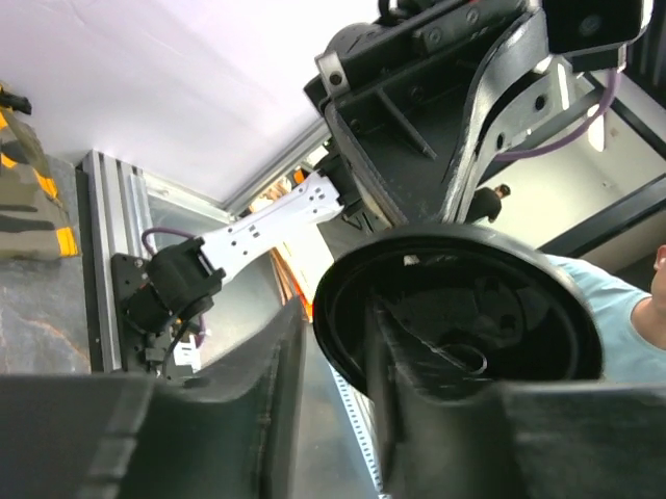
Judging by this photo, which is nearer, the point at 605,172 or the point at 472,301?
the point at 472,301

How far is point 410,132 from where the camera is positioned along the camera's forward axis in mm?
155

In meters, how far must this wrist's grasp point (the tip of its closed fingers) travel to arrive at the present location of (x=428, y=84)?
0.101

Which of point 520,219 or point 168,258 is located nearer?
point 168,258

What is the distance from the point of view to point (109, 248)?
1.913 ft

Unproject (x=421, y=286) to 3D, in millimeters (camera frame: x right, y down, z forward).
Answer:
(27, 12, 134)

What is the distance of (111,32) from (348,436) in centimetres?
76.3

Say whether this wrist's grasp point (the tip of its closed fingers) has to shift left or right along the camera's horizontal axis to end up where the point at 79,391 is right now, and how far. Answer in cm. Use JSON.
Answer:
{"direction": "left", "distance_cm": 2.0}

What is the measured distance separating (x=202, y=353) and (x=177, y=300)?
16.6 cm

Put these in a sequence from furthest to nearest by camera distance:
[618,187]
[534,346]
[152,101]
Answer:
[618,187], [152,101], [534,346]

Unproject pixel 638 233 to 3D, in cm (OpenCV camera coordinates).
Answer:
(248.7, -14.5, 335.5)

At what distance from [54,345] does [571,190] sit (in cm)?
445.1

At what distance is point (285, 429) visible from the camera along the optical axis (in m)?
0.093

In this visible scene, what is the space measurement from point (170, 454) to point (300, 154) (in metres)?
0.818

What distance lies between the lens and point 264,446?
0.067 m

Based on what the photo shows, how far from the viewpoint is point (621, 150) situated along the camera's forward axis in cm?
386.7

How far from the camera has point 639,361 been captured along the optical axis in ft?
2.778

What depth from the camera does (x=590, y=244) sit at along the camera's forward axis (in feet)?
10.795

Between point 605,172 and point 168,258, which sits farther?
point 605,172

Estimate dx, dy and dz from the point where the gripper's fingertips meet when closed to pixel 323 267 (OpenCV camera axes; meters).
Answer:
(-0.038, 0.023, 0.864)

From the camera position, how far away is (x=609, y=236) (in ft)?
10.707

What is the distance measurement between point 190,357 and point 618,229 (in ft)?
11.897

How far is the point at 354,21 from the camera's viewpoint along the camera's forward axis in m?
0.668

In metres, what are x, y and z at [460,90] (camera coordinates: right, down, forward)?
(0.051, -0.067, 0.171)

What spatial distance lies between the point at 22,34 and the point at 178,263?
35.6 centimetres

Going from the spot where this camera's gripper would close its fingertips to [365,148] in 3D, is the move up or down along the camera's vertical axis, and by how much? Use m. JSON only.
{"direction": "up", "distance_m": 0.060}

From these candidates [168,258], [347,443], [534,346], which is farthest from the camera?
[347,443]
